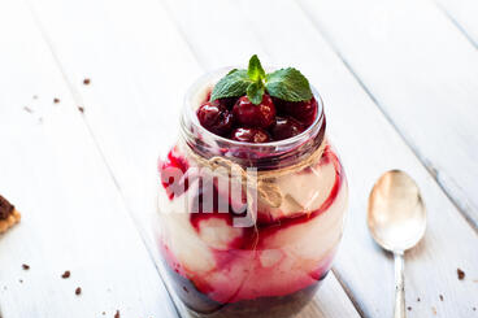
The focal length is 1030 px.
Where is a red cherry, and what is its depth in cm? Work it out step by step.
Position in the image: (255, 112)
Edges: (233, 110), (274, 113)
Size in the image = √((274 − 233)² + (113 − 110)²) = 41 px
Real size ≈ 1.8 cm
Depth = focal length × real size / size in the image = 1030 × 1.8 / 41 = 45.2 cm
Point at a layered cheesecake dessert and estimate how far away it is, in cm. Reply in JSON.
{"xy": [251, 197], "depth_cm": 45.0}
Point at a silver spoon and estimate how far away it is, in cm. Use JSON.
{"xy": [396, 238], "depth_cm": 55.4}
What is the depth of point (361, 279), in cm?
54.7
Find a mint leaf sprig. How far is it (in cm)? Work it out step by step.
Position in the image: (263, 83)
Edges: (217, 83), (309, 85)
Size in the image = √((309 − 217)² + (85 − 83)²) = 92 px
Real size ≈ 4.1 cm
Depth = focal length × real size / size in the image = 1030 × 4.1 / 92 = 45.9 cm
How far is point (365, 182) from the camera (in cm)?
59.2
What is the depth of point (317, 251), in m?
0.477
